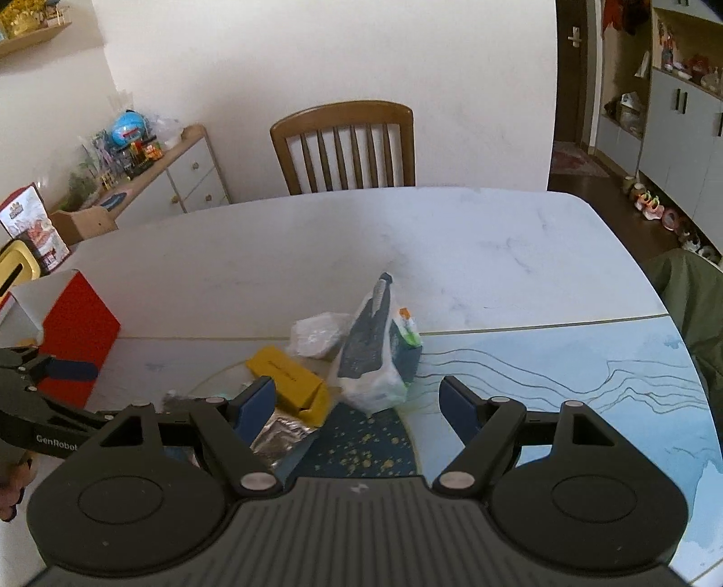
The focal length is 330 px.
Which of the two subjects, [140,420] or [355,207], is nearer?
[140,420]

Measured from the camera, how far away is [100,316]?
33.6 cm

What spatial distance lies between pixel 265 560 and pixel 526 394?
0.260m

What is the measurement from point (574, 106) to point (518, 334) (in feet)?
9.307

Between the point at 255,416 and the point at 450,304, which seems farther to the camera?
the point at 450,304

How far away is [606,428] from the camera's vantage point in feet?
0.217

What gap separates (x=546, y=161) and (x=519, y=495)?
1.322 m

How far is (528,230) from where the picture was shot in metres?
0.389

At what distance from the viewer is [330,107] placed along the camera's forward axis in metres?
0.893

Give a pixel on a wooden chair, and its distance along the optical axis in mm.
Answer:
[345,114], 904 mm

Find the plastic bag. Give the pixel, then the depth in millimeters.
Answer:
(370,347), 243 millimeters

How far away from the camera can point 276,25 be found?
0.774 metres

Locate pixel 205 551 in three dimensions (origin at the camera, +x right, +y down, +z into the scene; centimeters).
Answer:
(-2.2, 3.7, 3.6)

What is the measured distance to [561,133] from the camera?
2.183 meters

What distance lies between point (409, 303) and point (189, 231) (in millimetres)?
415

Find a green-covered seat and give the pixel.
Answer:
(691,298)

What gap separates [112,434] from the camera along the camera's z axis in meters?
0.064

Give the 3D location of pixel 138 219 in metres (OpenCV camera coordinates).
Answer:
(-0.574, -0.211, 0.731)

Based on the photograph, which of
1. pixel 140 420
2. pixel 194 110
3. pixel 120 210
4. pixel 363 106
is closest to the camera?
pixel 140 420

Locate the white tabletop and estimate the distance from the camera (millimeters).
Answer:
(361, 244), 419 millimeters

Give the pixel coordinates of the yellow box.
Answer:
(289, 375)

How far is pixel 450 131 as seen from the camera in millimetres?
1013
